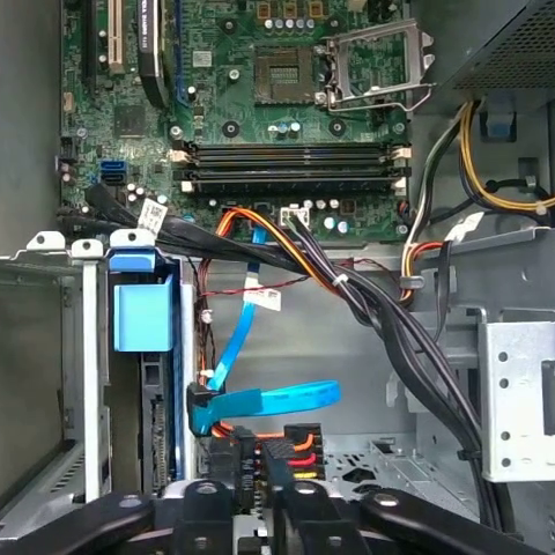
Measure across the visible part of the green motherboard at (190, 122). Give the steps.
Physical size ≈ 24.3 cm
Edges: (63, 122), (407, 122)
Size in the image = 407 − 63 = 344 px
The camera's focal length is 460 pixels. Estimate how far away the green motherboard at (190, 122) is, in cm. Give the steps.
Depth = focal length × physical size ÷ size in the image = 460 × 24.3 ÷ 344 = 32.5 cm
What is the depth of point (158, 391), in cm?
18.3
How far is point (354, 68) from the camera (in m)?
0.323
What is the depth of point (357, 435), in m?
0.334
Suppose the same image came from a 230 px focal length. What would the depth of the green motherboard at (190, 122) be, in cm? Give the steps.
Depth = focal length × physical size ÷ size in the image = 230 × 24.3 ÷ 344 = 16.2 cm
